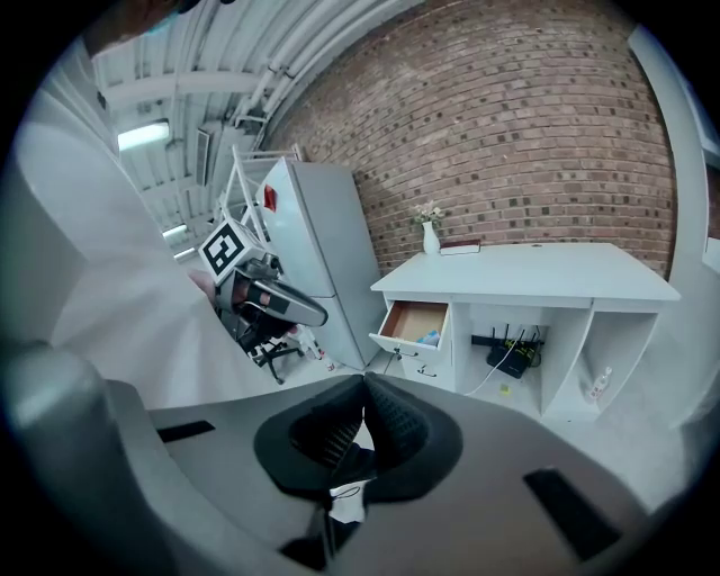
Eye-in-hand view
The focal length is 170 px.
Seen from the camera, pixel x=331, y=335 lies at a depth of 1.37 m.
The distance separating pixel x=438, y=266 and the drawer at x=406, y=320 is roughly 0.35 m.
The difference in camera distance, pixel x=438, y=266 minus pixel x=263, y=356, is -0.76 m.
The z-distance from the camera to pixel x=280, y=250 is 1.27 m.
